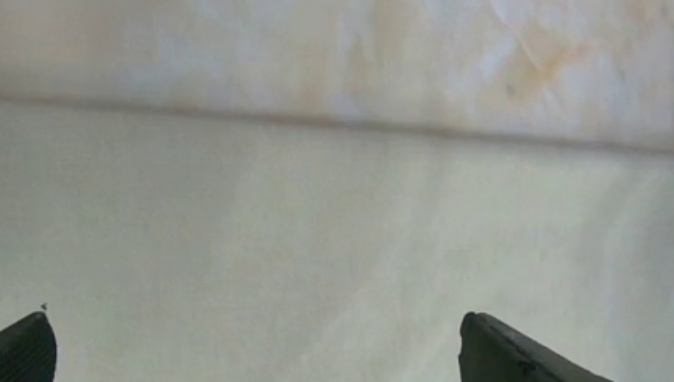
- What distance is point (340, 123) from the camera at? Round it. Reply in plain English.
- 27 cm, roughly.
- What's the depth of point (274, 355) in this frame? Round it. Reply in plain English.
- Looks like 27 cm.
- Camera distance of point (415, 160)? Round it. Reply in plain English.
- 30 cm from the camera.
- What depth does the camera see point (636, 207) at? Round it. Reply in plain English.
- Roughly 41 cm from the viewpoint.
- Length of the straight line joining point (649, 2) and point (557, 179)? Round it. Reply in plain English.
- Best guess: 11 cm.
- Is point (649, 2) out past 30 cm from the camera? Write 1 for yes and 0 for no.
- 1
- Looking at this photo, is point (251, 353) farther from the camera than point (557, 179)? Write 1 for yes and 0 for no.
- 0
